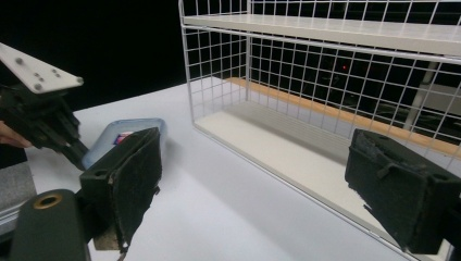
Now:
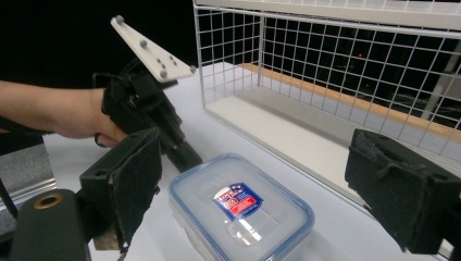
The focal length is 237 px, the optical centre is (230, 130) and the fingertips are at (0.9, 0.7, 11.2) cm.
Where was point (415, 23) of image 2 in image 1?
[389, 45]
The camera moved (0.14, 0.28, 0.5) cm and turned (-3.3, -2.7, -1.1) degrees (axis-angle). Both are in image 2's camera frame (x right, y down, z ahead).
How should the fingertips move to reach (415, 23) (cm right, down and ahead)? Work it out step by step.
Same point in image 1: (389, 45)
Lens distortion: small
With the camera's turn undone = (389, 45) rotated by (3.3, 2.7, 1.1) degrees = (412, 29)
Parallax in y = 29 - 23 = 6 px, too small to triangulate
Depth ~ 18.1 cm
Right of the camera ~ 14.3 cm
Down from the camera ~ -8.2 cm
From the fingertips = (right, down, depth) - fingertips = (14.3, -8.2, 18.1) - (0.9, 0.7, 11.2) = (13.4, -8.9, 6.9) cm
Between the fingers? no
